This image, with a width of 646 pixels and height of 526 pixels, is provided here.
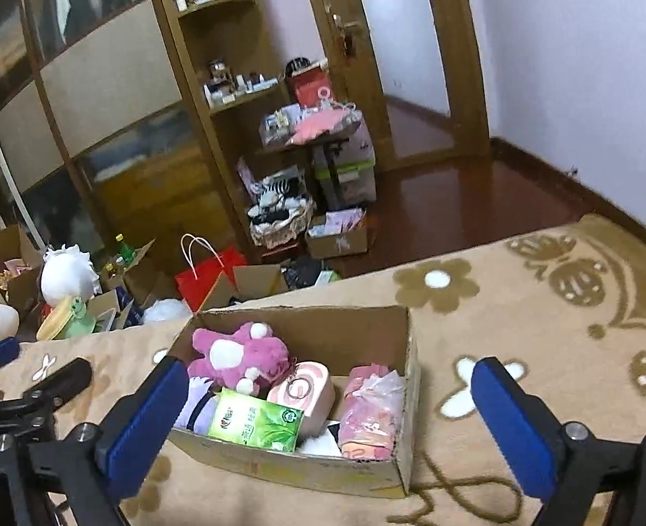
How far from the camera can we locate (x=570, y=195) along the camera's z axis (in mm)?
1297

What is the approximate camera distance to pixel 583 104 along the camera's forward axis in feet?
3.278

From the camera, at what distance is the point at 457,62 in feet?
5.325

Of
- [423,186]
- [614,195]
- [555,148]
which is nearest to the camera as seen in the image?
[614,195]

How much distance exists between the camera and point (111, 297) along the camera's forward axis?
3.225ft

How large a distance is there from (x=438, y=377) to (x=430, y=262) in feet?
0.657

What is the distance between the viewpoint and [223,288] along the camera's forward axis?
96.6 cm

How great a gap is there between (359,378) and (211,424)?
15.1 cm

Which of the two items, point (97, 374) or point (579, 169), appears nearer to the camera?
point (97, 374)

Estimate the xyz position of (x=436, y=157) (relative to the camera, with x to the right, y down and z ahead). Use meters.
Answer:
(0.718, -0.669, 1.980)

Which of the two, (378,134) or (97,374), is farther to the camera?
(378,134)

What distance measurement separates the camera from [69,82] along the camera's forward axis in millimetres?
987

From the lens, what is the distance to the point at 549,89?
1.189 m

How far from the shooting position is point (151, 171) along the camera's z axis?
1363 millimetres

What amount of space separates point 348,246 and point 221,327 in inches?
39.00

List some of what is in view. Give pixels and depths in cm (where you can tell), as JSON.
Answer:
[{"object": "pink plush bear", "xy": [239, 351], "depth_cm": 32.4}, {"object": "green tissue pack", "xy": [258, 420], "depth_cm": 25.7}, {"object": "tan flowered blanket", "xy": [578, 337], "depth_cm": 29.4}, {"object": "pink swirl cushion", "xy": [305, 389], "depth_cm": 31.2}, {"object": "cardboard box", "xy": [411, 392]}, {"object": "pink wrapped pack", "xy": [373, 411], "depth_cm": 26.5}]

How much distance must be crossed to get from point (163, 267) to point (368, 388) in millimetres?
1562

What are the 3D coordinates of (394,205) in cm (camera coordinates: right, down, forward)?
(36.0, -29.1, 166.9)
